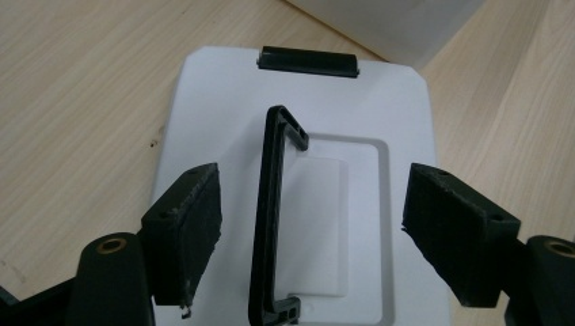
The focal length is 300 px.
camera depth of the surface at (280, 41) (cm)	24.2
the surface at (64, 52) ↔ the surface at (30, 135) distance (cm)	7.0
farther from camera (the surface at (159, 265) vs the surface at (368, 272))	surface at (368, 272)
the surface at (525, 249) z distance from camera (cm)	6.6
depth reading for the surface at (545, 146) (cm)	22.9
